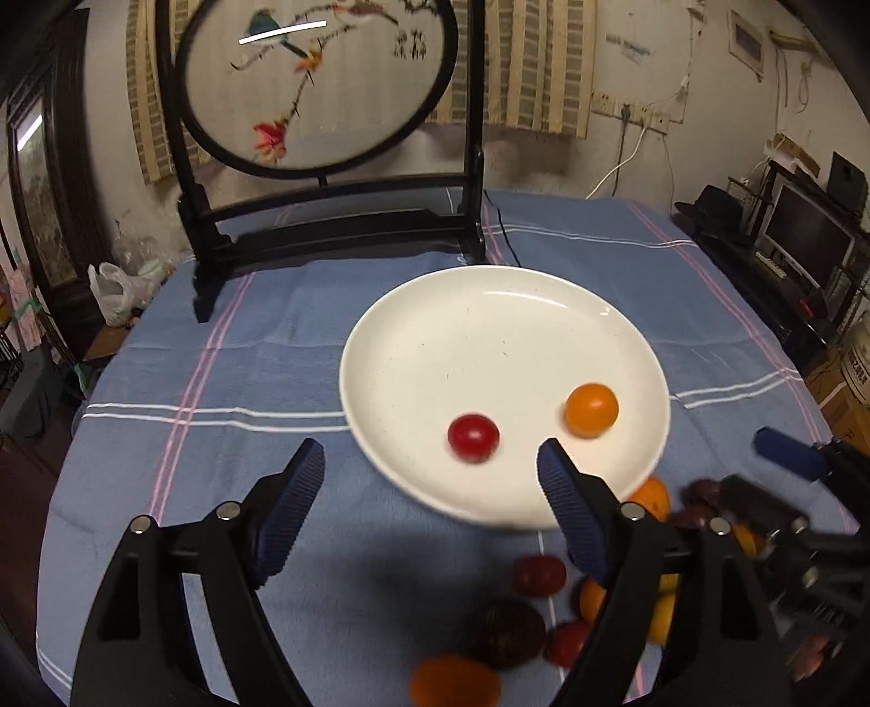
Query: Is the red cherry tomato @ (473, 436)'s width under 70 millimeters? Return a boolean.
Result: True
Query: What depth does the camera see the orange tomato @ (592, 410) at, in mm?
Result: 202
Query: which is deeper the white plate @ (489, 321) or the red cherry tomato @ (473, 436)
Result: white plate
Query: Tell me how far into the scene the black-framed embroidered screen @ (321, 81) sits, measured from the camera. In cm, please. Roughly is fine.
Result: 24
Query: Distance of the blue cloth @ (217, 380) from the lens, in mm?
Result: 267
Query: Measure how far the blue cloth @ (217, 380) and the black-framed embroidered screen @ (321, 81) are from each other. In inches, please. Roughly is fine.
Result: 12
